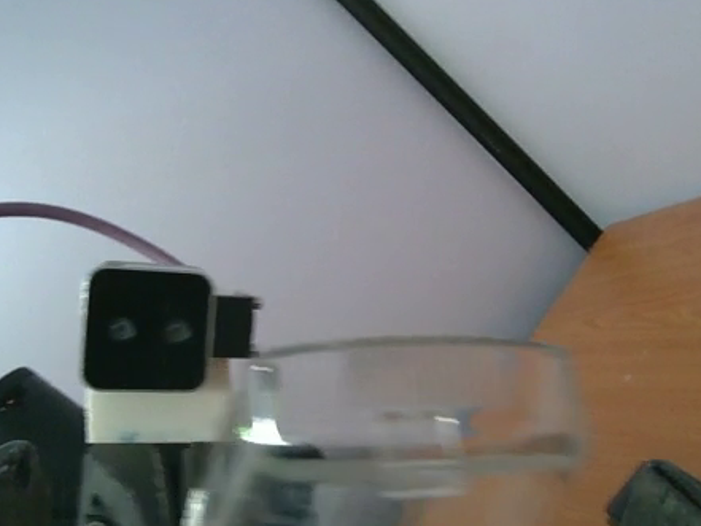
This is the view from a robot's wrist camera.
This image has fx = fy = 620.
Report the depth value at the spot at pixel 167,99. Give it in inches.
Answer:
Somewhere near 32.5 inches.
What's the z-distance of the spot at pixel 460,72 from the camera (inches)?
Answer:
The camera is 35.6 inches from the spot at pixel 460,72.
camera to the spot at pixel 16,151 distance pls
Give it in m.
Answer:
It's 0.761 metres away.
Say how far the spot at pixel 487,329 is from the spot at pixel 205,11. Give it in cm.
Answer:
Looks like 60.4 centimetres.
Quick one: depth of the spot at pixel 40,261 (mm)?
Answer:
Approximately 754 millimetres.
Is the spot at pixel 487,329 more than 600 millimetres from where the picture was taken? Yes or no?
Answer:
yes
